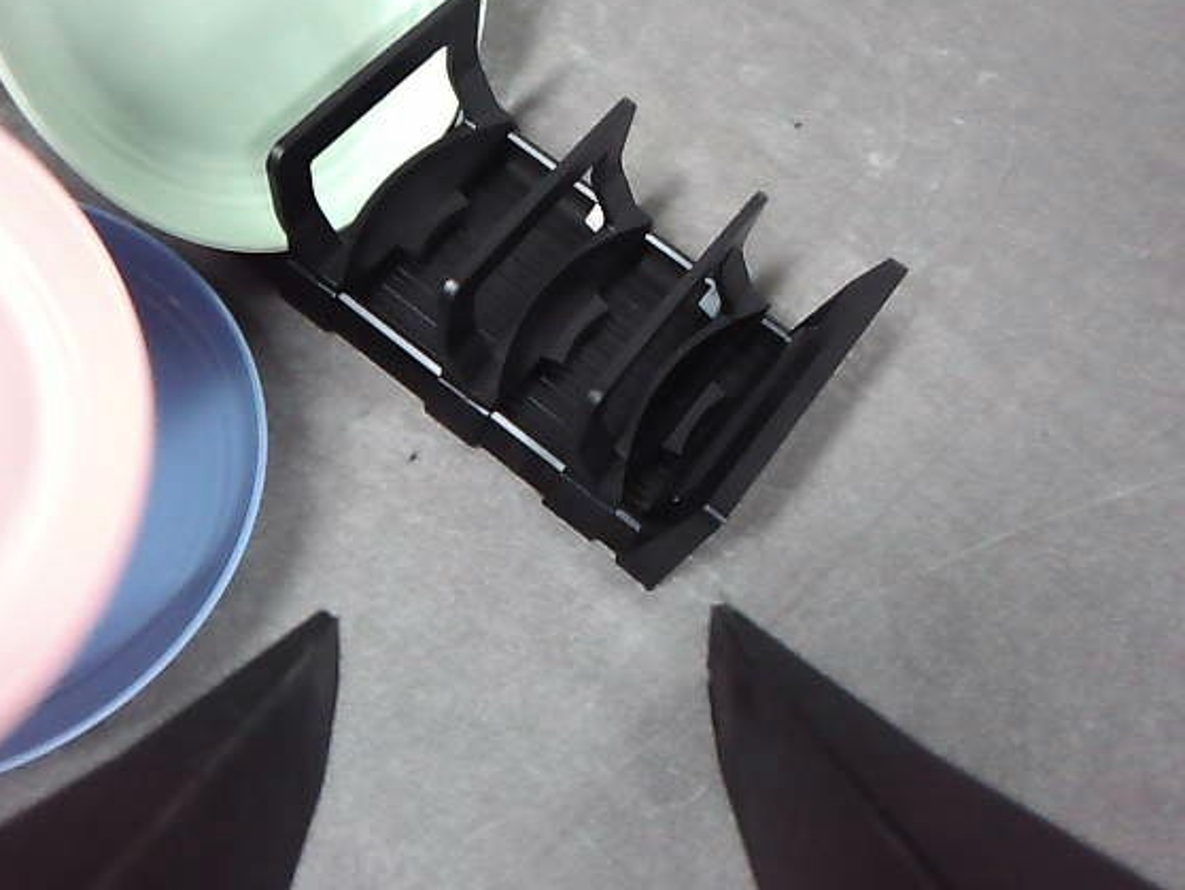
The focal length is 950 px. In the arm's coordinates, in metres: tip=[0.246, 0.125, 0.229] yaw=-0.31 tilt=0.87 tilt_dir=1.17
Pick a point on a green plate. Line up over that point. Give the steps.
Green plate: at (162, 37)
Where the gripper would land: (449, 811)
Error right in the picture ≈ -0.109 m
Error up in the picture ≈ 0.225 m
Picture right, in the arm's axes = (cos(yaw), sin(yaw)) = (cos(-0.31), sin(-0.31)) = (0.952, -0.305)
Picture up, in the arm's axes = (-sin(yaw), cos(yaw)) = (0.305, 0.952)
Move = error right · picture right + error up · picture up = -0.109 · (0.952, -0.305) + 0.225 · (0.305, 0.952) = (-0.035, 0.247) m
Goal = tip + move = (0.246, 0.125) + (-0.035, 0.247) = (0.211, 0.372) m
Distance to move = √((-0.035)² + 0.247²) = 0.249 m
Lined up before moving (within 0.02 m)? 0.249 ≥ 0.02, so no
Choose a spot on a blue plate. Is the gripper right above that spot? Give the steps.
Blue plate: at (211, 402)
Where the gripper would land: (449, 811)
Error right in the picture ≈ -0.088 m
Error up in the picture ≈ 0.124 m
Picture right, in the arm's axes = (cos(yaw), sin(yaw)) = (cos(-0.31), sin(-0.31)) = (0.952, -0.305)
Picture up, in the arm's axes = (-sin(yaw), cos(yaw)) = (0.305, 0.952)
Move = error right · picture right + error up · picture up = -0.088 · (0.952, -0.305) + 0.124 · (0.305, 0.952) = (-0.046, 0.145) m
Goal = tip + move = (0.246, 0.125) + (-0.046, 0.145) = (0.200, 0.270) m
Distance to move = √((-0.046)² + 0.145²) = 0.152 m
Lined up (within 0.02 m)? 0.152 ≥ 0.02, so no
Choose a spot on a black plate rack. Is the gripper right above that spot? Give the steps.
Black plate rack: at (621, 370)
Where the gripper would land: (449, 811)
Error right in the picture ≈ 0.042 m
Error up in the picture ≈ 0.114 m
Picture right, in the arm's axes = (cos(yaw), sin(yaw)) = (cos(-0.31), sin(-0.31)) = (0.952, -0.305)
Picture up, in the arm's axes = (-sin(yaw), cos(yaw)) = (0.305, 0.952)
Move = error right · picture right + error up · picture up = 0.042 · (0.952, -0.305) + 0.114 · (0.305, 0.952) = (0.075, 0.096) m
Goal = tip + move = (0.246, 0.125) + (0.075, 0.096) = (0.321, 0.221) m
Distance to move = √(0.075² + 0.096²) = 0.122 m
Lined up (within 0.02 m)? 0.122 ≥ 0.02, so no
